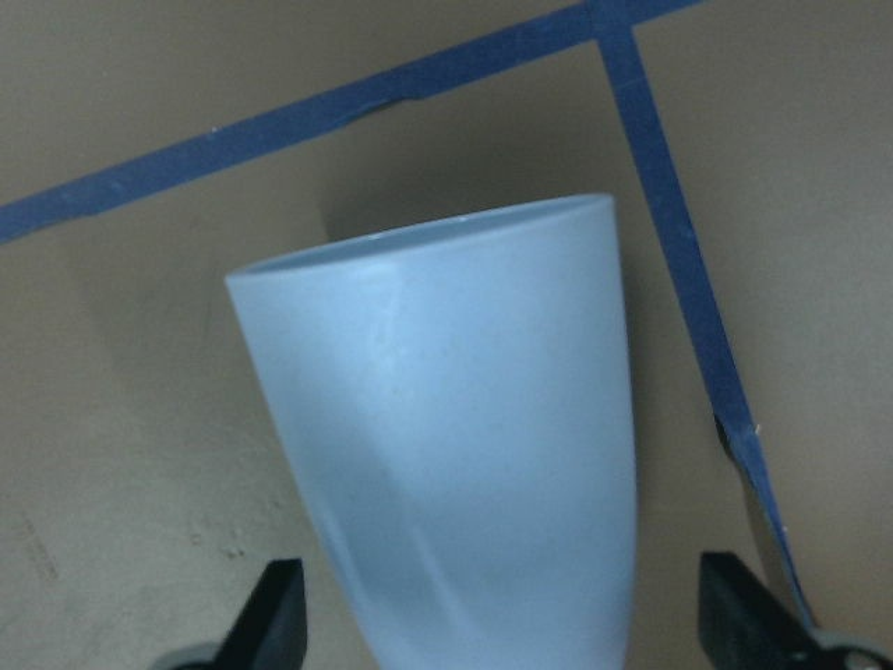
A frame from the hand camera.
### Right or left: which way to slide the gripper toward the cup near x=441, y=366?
My answer: left.

